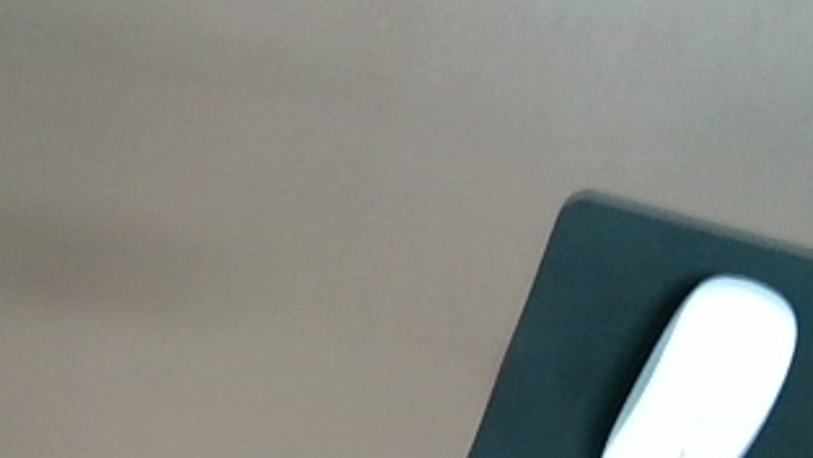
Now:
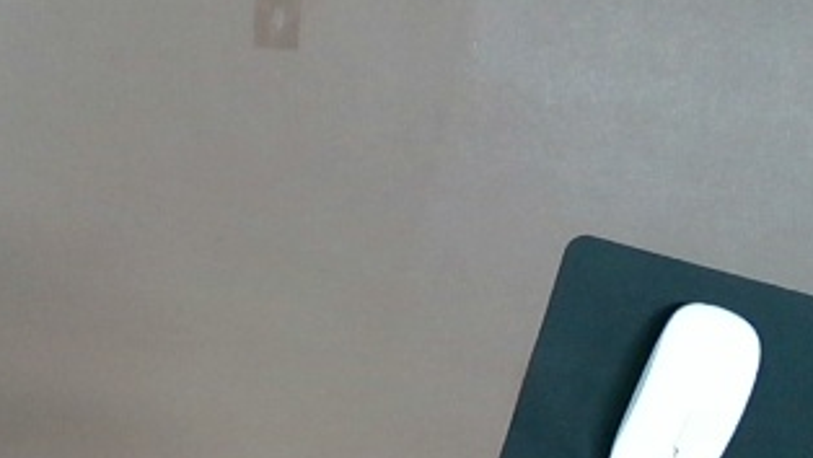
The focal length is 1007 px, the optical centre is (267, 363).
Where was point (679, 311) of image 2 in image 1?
[700, 287]
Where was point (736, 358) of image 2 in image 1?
[766, 346]
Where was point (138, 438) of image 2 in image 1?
[34, 431]
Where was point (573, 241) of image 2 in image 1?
[572, 198]
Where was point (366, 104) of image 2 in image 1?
[306, 21]
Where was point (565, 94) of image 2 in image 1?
[571, 6]
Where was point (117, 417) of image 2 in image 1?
[8, 408]
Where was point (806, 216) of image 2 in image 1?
out of view
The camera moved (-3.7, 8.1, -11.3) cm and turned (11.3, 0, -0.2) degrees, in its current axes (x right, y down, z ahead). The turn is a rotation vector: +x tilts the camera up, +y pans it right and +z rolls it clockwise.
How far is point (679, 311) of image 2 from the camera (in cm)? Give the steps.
Match in image 1: (700, 287)
Lens distortion: small
Corrected for the turn = (700, 287) rotated by (-11.3, 0, 0.2) degrees = (702, 488)
Shift in y = 488 - 311 = 177 px
Pixels from centre = 488 - 363 = 125 px
Depth = (focal length × move down - pixels from centre × move ahead) / shift = (1007 × 8.1 - 125 × (-11.3)) / 177 = (8156.7 - (-1412.5)) / 177 = 9569.2 / 177 = 54.1 cm
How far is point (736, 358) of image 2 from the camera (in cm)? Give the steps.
Match in image 1: (766, 346)
Lens distortion: small
Corrected for the turn = (766, 346) rotated by (-11.3, 0, 0.2) degrees = (774, 548)
Shift in y = 548 - 358 = 190 px
Pixels from centre = 548 - 363 = 185 px
Depth = (focal length × move down - pixels from centre × move ahead) / shift = (1007 × 8.1 - 185 × (-11.3)) / 190 = (8156.7 - (-2090.5)) / 190 = 10247.2 / 190 = 53.9 cm
